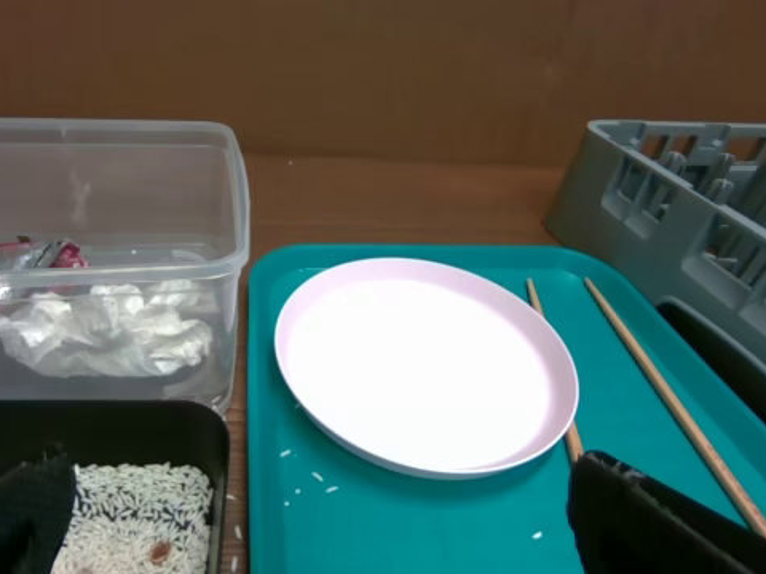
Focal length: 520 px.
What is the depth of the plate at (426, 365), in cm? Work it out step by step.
True span: about 18.2 cm
Opposite edges: (275, 331), (575, 406)
Apparent span = sqrt((575 - 275)^2 + (406 - 331)^2) = 309 px
Depth = focal length * true span / apparent span = 520 * 18.2 / 309 = 30.6 cm
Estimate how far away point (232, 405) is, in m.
0.30
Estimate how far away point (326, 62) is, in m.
0.55
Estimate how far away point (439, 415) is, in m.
0.30
